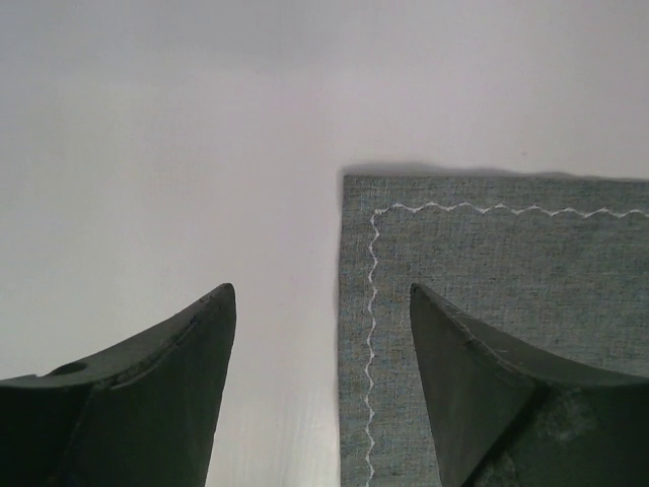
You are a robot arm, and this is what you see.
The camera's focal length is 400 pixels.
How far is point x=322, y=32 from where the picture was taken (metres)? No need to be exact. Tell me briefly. By my estimate, point x=322, y=32 is 0.24 meters from the camera.
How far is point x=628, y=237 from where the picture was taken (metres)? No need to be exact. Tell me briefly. By my estimate, point x=628, y=237 is 0.27 meters from the camera.
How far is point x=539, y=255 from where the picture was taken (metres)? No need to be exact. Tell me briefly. By my estimate, point x=539, y=255 is 0.27 meters from the camera.
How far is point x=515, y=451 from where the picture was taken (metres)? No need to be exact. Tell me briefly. By my estimate, point x=515, y=451 is 0.07 meters from the camera.
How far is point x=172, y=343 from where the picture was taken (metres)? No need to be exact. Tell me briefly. By my estimate, point x=172, y=343 is 0.09 meters from the camera.
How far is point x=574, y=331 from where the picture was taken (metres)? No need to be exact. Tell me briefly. By my estimate, point x=574, y=331 is 0.27 meters from the camera.
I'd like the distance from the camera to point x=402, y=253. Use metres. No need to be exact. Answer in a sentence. From the viewpoint of this photo, point x=402, y=253 is 0.26 meters away.
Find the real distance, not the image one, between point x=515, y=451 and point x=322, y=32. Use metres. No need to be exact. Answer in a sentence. The vector from point x=515, y=451 to point x=322, y=32 has a length of 0.24 meters.
